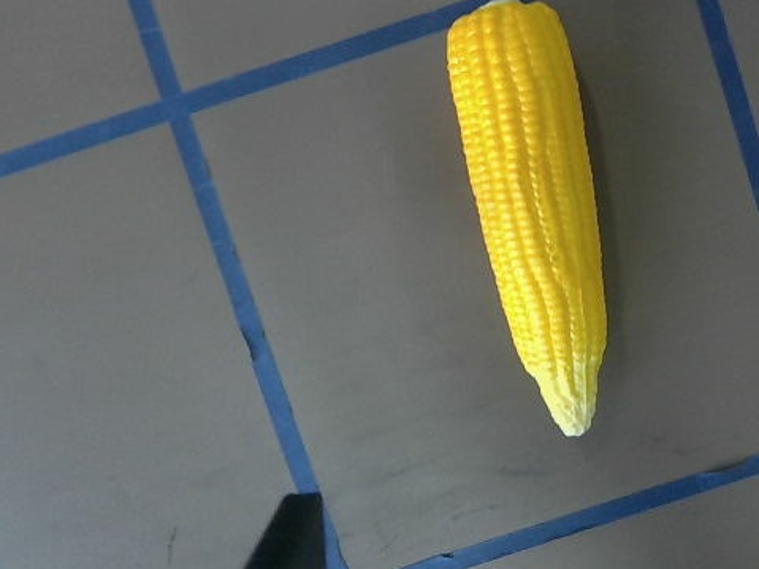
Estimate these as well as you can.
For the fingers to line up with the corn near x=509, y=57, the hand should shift 0.3 cm to the left.
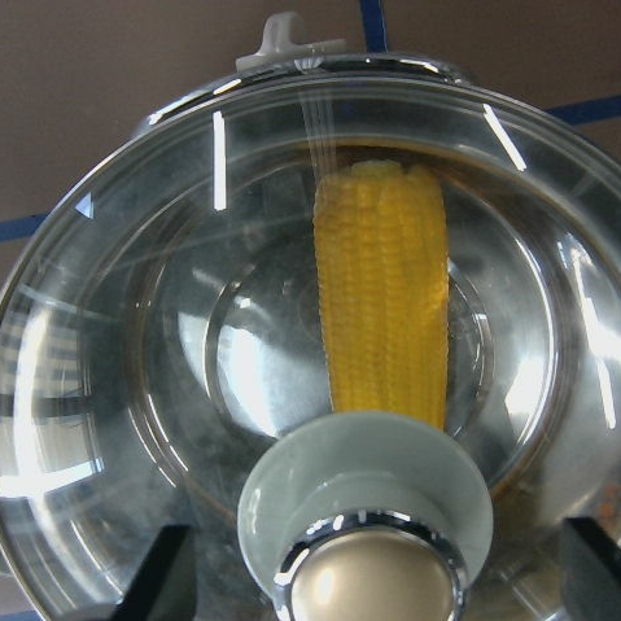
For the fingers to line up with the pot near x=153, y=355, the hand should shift 8.6 cm to the left.
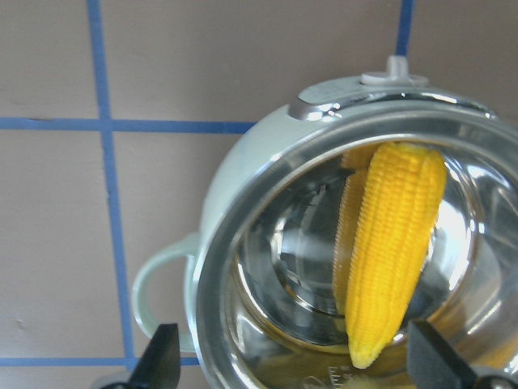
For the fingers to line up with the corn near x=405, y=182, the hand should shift 8.0 cm to the right.
